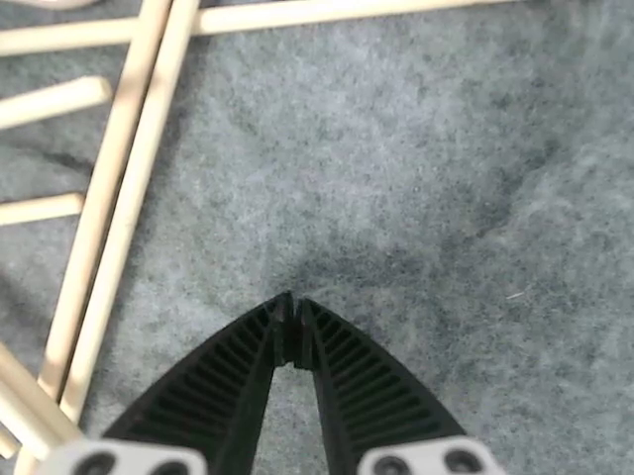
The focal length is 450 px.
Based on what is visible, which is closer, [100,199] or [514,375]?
[100,199]

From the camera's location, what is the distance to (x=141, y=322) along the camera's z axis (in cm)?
12.5

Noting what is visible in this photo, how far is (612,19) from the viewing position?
12.4 centimetres

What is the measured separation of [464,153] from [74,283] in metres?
0.109

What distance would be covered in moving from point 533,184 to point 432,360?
5.8 cm

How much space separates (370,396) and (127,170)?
76 millimetres

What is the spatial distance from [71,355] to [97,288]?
0.078ft

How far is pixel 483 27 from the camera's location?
0.122 m

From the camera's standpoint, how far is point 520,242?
0.128 meters

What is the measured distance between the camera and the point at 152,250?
4.84 inches

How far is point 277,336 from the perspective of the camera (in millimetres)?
110

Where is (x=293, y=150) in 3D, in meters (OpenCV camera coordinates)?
(-0.009, -0.024, 0.123)

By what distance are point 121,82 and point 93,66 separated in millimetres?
19

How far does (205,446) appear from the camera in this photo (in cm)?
7.9

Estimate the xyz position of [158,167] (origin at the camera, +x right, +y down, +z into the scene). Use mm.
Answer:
(-45, -19, 121)

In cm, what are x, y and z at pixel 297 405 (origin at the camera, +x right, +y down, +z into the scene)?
(-0.8, 4.8, 12.9)

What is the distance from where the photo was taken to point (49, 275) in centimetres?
12.2

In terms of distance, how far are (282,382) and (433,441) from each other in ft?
0.201

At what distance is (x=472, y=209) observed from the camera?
12.7 cm
